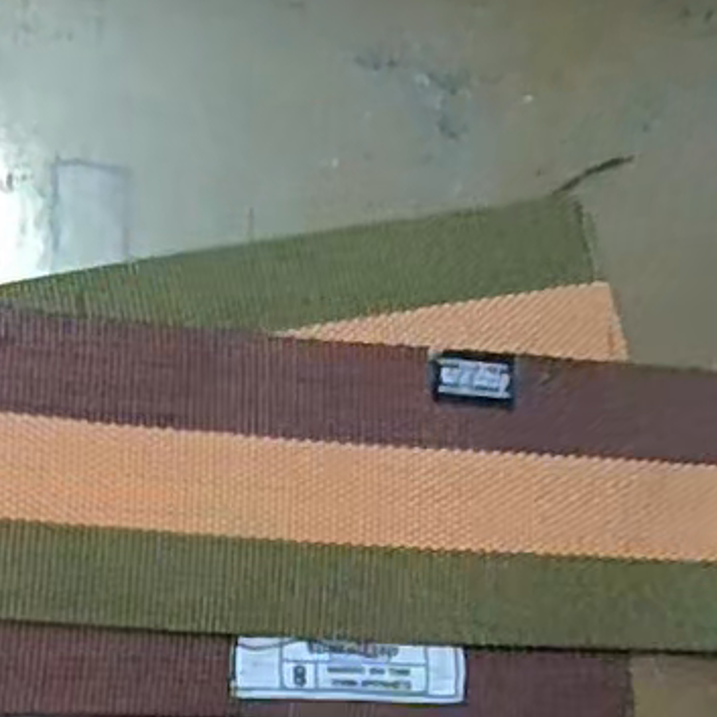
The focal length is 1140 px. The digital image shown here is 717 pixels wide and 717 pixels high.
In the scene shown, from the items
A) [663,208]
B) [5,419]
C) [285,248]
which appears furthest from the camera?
[663,208]

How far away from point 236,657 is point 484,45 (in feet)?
0.60

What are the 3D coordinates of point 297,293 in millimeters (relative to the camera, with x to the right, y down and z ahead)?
(-17, -17, 314)

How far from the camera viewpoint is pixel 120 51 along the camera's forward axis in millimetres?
316

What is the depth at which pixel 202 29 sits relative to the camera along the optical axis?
0.32m

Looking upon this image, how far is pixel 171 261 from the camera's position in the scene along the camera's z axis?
1.006 ft

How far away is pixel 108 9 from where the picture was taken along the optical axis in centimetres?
31.7

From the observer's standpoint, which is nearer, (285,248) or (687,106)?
(285,248)

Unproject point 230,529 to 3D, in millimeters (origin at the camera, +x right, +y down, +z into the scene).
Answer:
(-33, 43, 288)

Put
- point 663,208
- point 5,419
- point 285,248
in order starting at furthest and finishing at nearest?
point 663,208, point 285,248, point 5,419

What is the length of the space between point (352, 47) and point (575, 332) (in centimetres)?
10.0

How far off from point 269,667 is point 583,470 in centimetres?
10.2

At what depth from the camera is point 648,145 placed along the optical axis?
0.35 m

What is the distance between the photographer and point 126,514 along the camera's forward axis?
28.4cm

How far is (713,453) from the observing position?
0.33 meters

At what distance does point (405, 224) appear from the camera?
0.33 metres

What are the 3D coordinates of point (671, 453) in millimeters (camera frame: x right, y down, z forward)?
(86, 27, 329)

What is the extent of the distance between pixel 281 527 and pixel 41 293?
0.09 m

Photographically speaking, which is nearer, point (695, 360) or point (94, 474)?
point (94, 474)

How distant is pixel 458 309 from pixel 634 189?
0.07 metres

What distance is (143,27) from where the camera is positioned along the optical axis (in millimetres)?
319

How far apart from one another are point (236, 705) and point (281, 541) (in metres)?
0.04

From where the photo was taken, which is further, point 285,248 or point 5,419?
point 285,248
